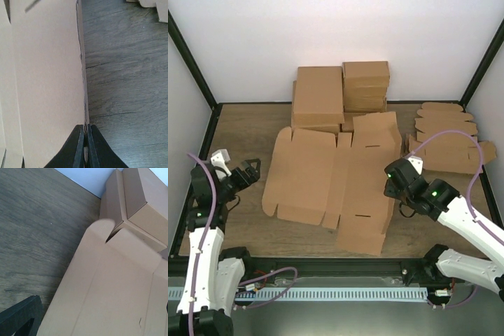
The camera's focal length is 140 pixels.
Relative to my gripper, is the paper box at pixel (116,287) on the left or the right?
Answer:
right
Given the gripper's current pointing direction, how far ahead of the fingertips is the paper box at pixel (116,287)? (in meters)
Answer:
0.176 metres
